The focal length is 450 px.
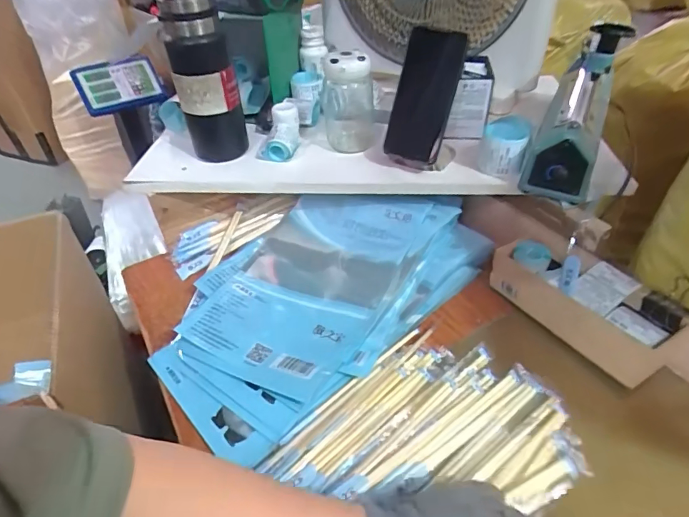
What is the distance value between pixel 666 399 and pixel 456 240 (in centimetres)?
30.1

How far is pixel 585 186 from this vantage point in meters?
0.537

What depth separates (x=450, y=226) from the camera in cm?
64.3

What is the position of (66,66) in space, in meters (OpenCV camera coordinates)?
(-0.853, -0.589, 1.378)

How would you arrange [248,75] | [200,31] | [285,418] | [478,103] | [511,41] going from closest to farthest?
[285,418], [200,31], [478,103], [511,41], [248,75]

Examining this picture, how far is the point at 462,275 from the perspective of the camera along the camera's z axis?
597 millimetres

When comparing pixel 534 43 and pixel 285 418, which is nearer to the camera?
pixel 285 418

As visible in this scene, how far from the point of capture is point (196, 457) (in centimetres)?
31.7

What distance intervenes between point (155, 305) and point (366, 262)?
0.972 ft

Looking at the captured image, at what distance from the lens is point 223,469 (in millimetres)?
317

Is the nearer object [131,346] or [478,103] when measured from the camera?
[478,103]

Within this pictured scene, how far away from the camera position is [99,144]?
5.282 feet

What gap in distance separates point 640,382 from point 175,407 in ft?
1.647

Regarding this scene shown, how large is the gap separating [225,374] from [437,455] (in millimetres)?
239

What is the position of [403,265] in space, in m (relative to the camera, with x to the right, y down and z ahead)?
(0.076, 0.010, 0.579)

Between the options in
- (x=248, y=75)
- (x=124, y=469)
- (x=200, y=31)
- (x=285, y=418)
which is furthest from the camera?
(x=248, y=75)

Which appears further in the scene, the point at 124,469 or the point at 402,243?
the point at 402,243

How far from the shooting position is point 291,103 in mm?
684

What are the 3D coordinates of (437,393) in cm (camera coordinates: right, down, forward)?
(10.0, 14.5, 48.2)

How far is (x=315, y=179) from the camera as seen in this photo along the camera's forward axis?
61.4 centimetres

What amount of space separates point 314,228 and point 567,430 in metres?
0.401

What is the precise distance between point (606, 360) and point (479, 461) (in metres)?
0.196

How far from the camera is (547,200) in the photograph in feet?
1.922
